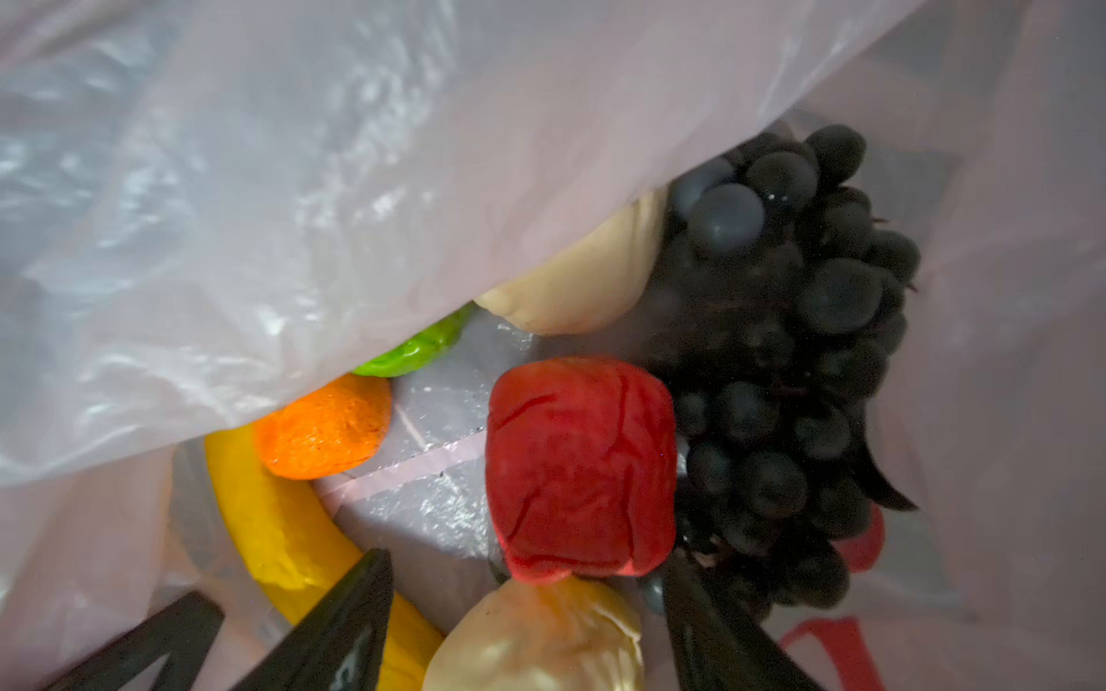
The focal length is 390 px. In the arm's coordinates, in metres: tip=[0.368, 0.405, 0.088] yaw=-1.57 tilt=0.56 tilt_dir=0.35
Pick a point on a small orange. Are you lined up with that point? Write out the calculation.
Small orange: pixel (324, 433)
Where the gripper would land: (532, 546)
Error right in the picture ≈ -0.082 m
Error up in the picture ≈ 0.023 m
Picture right, in the arm's axes = (cos(yaw), sin(yaw)) = (cos(-1.57), sin(-1.57)) = (0.001, -1.000)
Picture up, in the arm's axes = (-sin(yaw), cos(yaw)) = (1.000, 0.001)
Move = error right × picture right + error up × picture up = -0.082 × (0.001, -1.000) + 0.023 × (1.000, 0.001) = (0.023, 0.082) m
New position = tip + move = (0.368, 0.405) + (0.023, 0.082) = (0.391, 0.487) m
Distance to move = √(0.023² + 0.082²) = 0.085 m
Lined up (within 0.02 m)? 0.085 ≥ 0.02, so no
